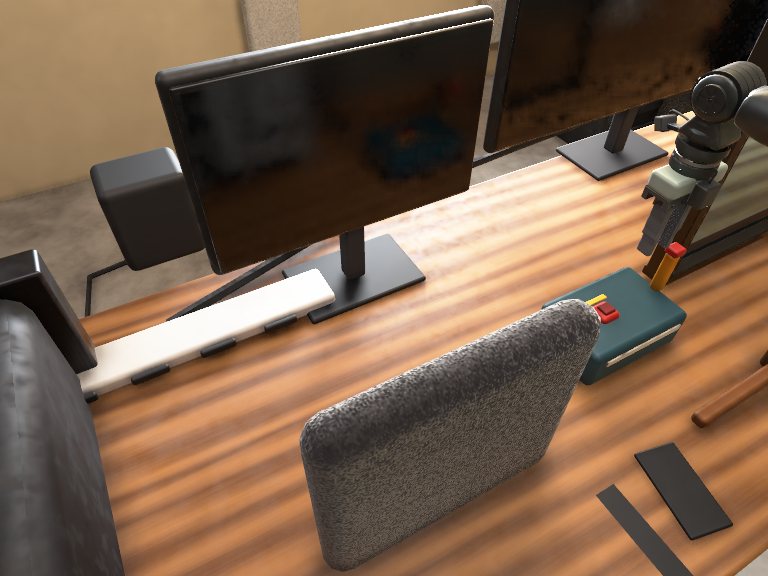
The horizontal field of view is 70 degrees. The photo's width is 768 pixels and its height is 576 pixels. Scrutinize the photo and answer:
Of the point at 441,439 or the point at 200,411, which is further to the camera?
the point at 200,411

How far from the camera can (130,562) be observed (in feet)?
2.663

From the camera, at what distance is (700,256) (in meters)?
1.257

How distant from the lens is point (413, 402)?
596 millimetres

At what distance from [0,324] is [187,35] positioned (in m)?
2.151

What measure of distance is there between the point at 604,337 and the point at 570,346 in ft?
1.226

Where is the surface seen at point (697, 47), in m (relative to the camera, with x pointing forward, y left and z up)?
(1.438, -0.829, 0.636)

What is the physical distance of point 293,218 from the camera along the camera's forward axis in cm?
100.5

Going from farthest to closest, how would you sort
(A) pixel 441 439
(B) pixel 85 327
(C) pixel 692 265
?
(C) pixel 692 265, (B) pixel 85 327, (A) pixel 441 439

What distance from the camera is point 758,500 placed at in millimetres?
885

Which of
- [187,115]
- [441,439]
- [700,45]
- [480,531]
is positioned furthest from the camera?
[700,45]

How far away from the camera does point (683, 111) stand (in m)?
2.759

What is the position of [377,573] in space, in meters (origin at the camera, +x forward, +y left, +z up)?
(0.804, 0.010, -0.422)

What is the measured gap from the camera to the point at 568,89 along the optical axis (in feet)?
4.253

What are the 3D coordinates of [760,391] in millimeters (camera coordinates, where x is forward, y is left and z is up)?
(1031, -714, -196)

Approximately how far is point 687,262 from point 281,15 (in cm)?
217.1

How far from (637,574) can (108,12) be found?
2695 mm

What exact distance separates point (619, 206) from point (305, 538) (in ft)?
3.674

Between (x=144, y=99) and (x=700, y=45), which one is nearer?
(x=700, y=45)

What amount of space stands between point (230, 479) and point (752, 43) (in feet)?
5.829

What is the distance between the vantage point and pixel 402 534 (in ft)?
2.675

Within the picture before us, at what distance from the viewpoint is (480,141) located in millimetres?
3008

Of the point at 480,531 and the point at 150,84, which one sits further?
the point at 150,84
